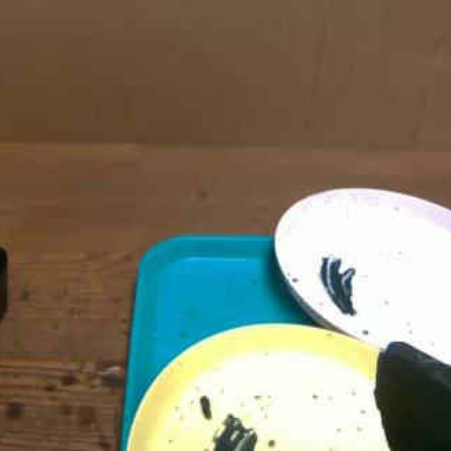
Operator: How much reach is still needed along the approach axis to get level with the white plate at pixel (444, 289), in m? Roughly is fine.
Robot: 0.21 m
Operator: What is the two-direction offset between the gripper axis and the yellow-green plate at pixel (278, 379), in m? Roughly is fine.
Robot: Right: 0.07 m / down: 0.15 m
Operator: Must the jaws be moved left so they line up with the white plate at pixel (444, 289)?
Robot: No
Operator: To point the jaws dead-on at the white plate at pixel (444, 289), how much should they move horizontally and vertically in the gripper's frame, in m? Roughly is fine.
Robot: Right: 0.22 m / down: 0.14 m
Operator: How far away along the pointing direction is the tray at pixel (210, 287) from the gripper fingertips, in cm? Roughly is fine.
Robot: 22 cm
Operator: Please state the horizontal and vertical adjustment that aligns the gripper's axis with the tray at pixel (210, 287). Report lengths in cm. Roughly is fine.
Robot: Right: 4 cm / down: 14 cm
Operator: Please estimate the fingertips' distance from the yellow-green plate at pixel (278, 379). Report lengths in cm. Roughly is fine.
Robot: 21 cm
